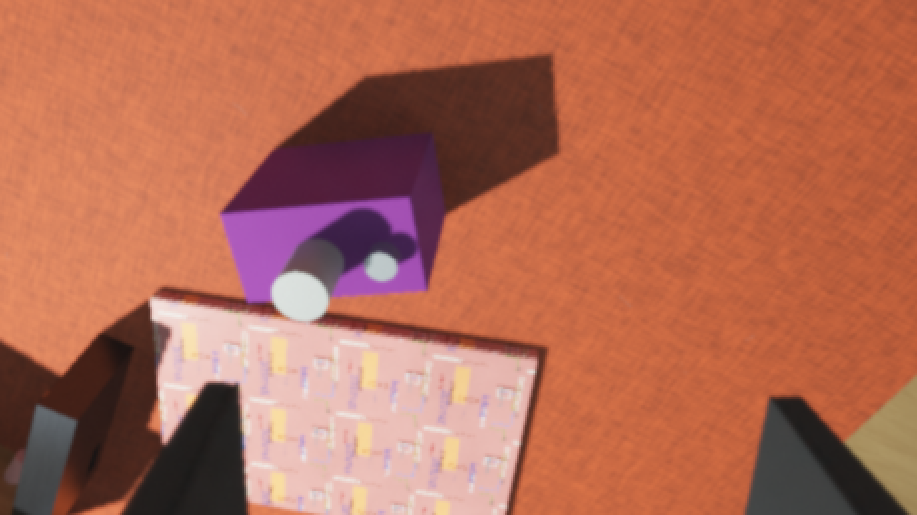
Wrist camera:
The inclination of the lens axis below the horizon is 60°.
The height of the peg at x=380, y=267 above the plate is 1.0 cm.
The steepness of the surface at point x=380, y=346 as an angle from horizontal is 2°.
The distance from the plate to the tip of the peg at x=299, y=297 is 3.1 cm.
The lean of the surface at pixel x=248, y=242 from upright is 90°.
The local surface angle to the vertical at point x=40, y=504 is 89°.
